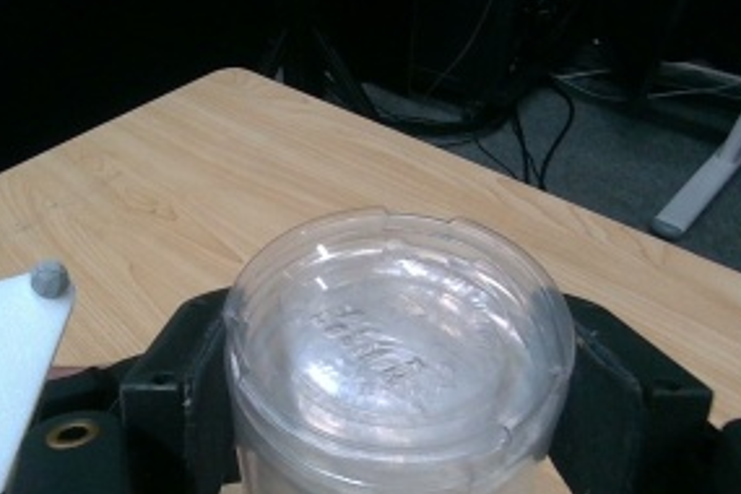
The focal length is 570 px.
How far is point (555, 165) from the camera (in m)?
1.484
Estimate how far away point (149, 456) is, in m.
0.072
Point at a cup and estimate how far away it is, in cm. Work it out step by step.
Pixel: (401, 339)
Edge pixels: (235, 414), (557, 414)
Size in the image = 557 - 235 = 322 px
True size ≈ 4.5 cm
Depth = focal length * true size / size in the image = 570 * 4.5 / 322 = 8.0 cm
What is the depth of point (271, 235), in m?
0.394
